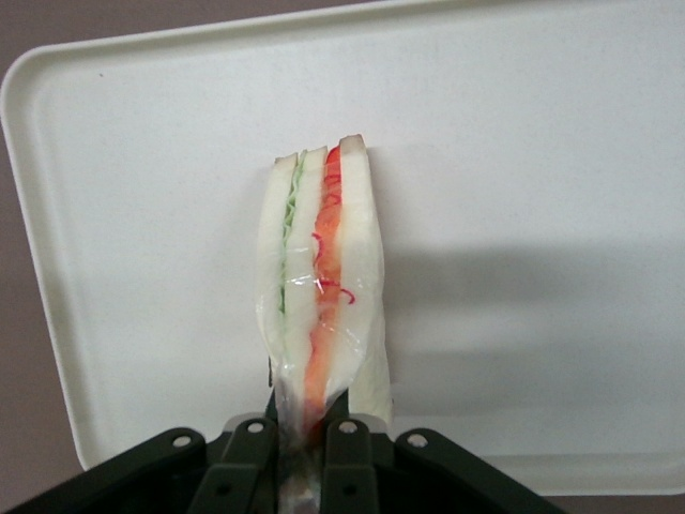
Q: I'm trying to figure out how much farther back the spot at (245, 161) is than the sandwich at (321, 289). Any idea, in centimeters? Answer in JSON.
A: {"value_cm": 8.5}
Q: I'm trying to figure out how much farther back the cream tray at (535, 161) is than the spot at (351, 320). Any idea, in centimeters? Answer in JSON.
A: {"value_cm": 7.6}
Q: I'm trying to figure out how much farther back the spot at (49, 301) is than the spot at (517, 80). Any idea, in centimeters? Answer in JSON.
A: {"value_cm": 4.2}
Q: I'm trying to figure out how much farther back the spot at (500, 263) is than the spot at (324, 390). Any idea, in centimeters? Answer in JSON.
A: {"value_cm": 9.6}
